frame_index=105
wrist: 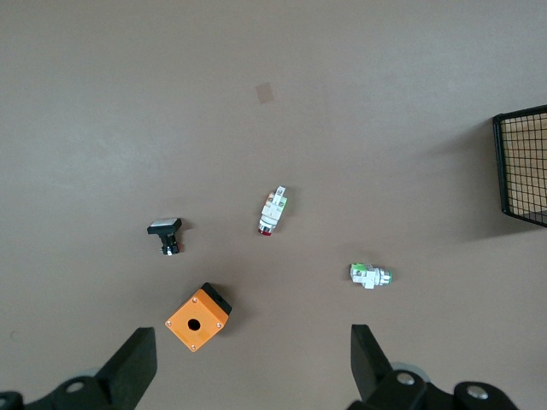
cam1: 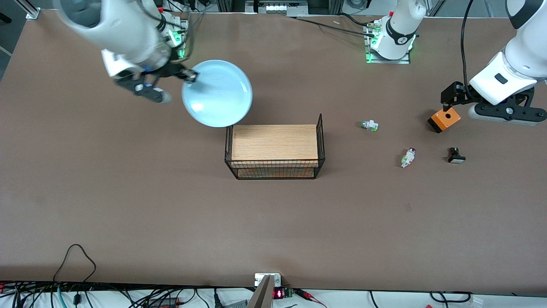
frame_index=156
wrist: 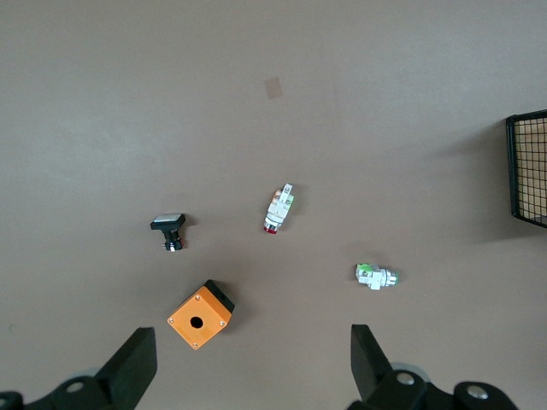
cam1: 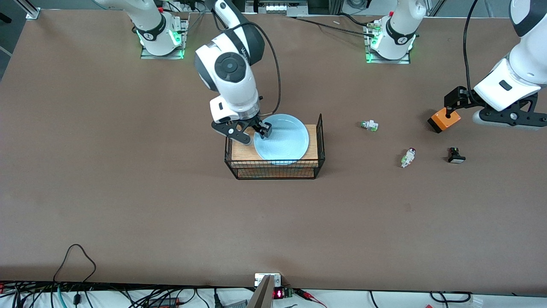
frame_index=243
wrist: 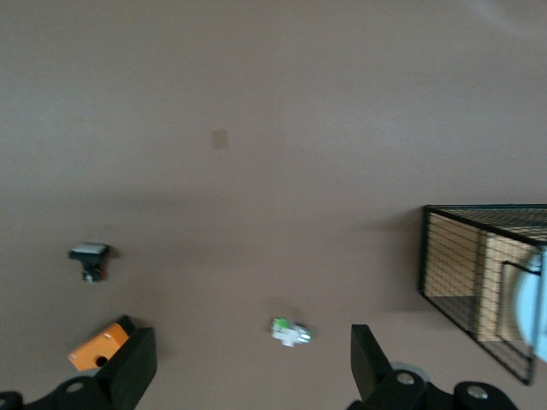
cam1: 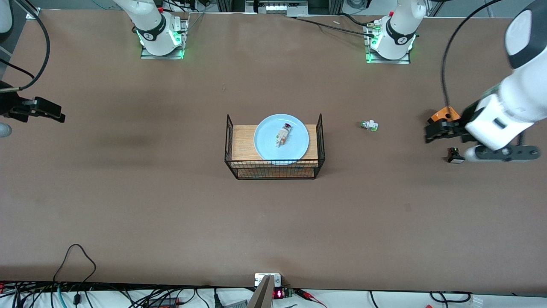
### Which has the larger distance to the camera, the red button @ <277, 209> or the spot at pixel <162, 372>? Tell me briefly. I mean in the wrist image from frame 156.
Looks like the spot at pixel <162, 372>.

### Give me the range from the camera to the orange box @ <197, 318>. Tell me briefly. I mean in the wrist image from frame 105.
Roughly 551 mm from the viewpoint.

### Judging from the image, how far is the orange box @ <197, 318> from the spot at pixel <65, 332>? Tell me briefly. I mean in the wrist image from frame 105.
Just about 317 mm.

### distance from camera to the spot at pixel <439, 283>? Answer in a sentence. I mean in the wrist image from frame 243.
It's about 555 mm away.

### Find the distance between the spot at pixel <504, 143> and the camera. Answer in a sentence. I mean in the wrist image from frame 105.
The depth is 501 mm.

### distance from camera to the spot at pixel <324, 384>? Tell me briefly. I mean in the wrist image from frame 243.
610 mm or so.

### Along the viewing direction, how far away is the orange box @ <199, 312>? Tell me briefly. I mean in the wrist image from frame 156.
Approximately 543 mm.

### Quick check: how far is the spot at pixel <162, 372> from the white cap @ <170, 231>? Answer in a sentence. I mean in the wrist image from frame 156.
That's roughly 299 mm.

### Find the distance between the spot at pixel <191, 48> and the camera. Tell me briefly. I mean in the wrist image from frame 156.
Roughly 523 mm from the viewpoint.

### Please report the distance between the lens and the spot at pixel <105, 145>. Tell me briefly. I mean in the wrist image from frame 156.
Roughly 568 mm.

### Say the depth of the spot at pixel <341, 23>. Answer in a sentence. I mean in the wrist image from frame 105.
The depth is 505 mm.

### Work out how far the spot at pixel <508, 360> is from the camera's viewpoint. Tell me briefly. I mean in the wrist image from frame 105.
573 mm, roughly.

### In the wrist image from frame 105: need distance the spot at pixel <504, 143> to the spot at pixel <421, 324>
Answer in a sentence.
I'd say 326 mm.

